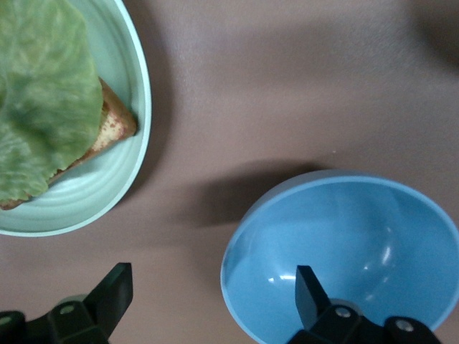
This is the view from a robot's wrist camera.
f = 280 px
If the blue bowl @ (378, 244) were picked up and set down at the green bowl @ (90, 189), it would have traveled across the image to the left.
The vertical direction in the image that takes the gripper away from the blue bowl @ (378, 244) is down.
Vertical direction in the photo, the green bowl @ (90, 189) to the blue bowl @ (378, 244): down.
